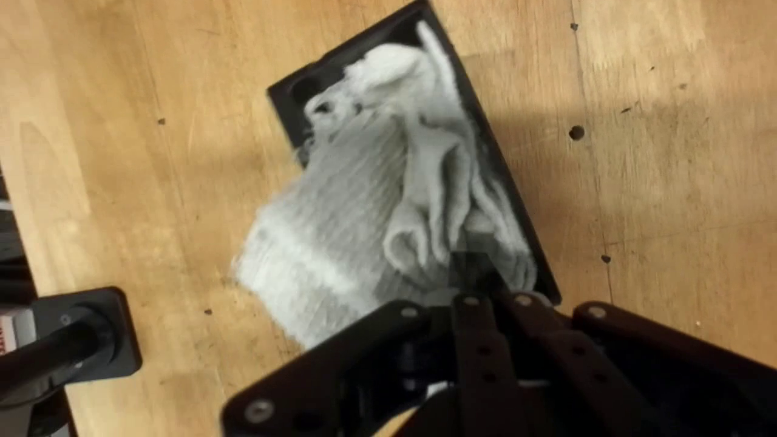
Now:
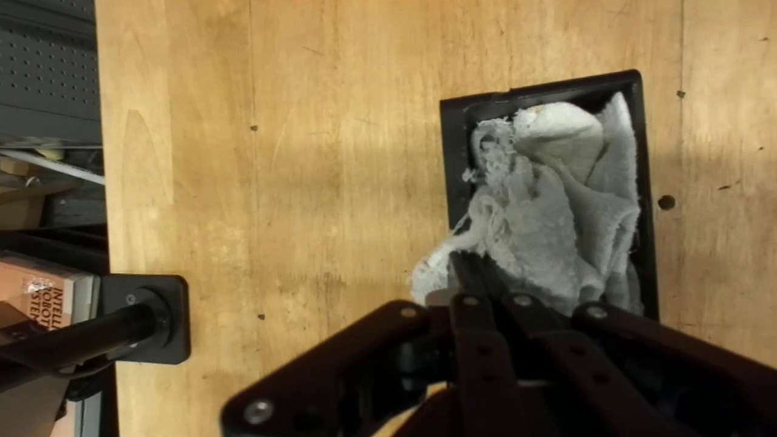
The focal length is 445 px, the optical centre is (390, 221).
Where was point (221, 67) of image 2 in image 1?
[114, 62]
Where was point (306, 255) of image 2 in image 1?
[241, 243]
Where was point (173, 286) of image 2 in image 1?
[110, 298]
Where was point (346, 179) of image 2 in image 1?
[268, 160]
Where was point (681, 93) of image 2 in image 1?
[574, 26]
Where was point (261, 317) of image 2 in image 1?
[208, 312]
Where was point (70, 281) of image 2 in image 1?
[8, 318]
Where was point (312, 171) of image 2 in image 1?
[232, 156]
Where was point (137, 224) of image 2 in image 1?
[57, 241]
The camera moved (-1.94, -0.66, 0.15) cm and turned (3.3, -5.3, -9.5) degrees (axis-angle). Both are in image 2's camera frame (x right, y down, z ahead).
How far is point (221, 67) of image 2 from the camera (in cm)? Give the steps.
In image 1: (114, 62)
Lens distortion: small
Corrected for the turn = (114, 62) rotated by (-3.3, 5.3, 9.5) degrees = (198, 60)
Shift in x = 198 - 221 = -23 px
Pixels from centre = 198 - 390 = -192 px
Depth = (focal length * move right - pixels from centre * move ahead) / shift = (445 * (-1.94) - (-192) * 0.15) / (-23) = (-863.3 - (-28.8)) / (-23) = -834.5 / (-23) = 36.3 cm
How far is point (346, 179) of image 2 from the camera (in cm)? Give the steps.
In image 1: (268, 160)
Lens distortion: small
Corrected for the turn = (268, 160) rotated by (-3.3, 5.3, 9.5) degrees = (321, 171)
Shift in x = 321 - 346 = -25 px
Pixels from centre = 321 - 390 = -69 px
Depth = (focal length * move right - pixels from centre * move ahead) / shift = (445 * (-1.94) - (-69) * 0.15) / (-25) = (-863.3 - (-10.35)) / (-25) = -852.95 / (-25) = 34.1 cm
